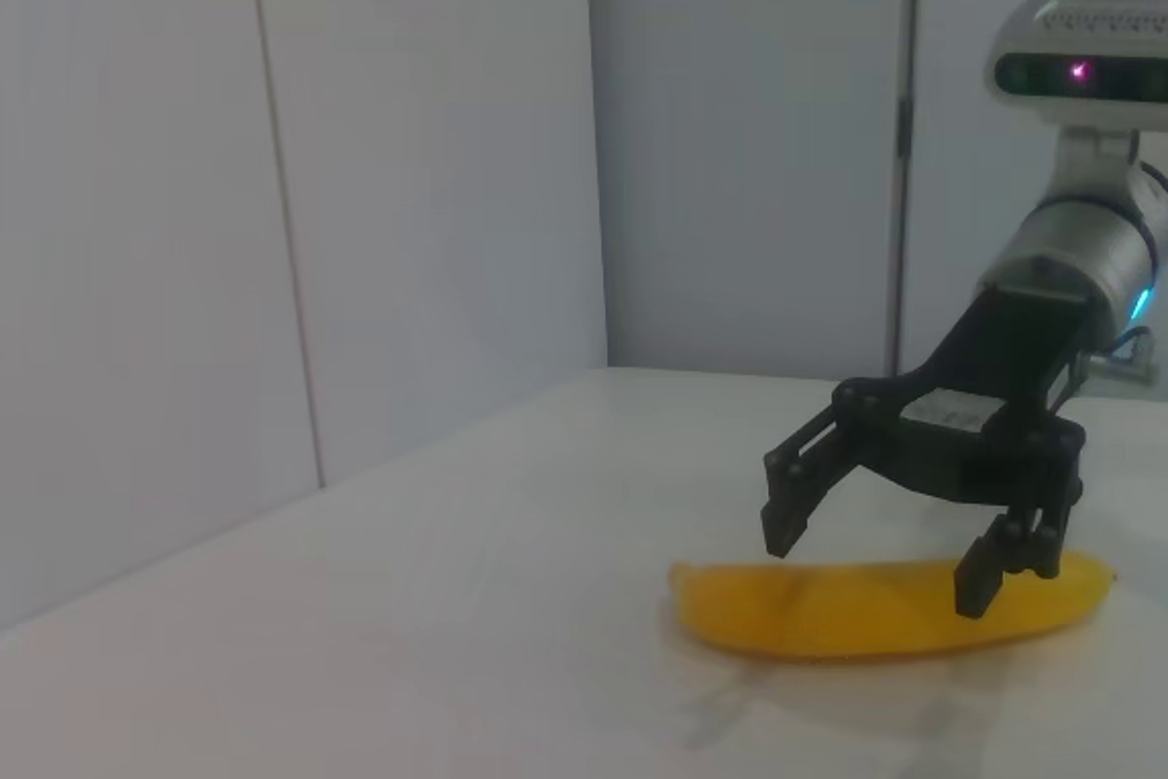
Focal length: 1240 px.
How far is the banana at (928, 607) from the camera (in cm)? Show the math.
Real span ≈ 17.5 cm
Edges: (678, 615), (1102, 602)
Span in the image = √((1102 − 678)² + (615 − 602)²) = 424 px
Depth = focal length × real span / span in the image = 1240 × 17.5 / 424 = 51.2 cm
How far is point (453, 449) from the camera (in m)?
0.803
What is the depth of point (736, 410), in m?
0.866
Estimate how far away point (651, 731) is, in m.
0.445
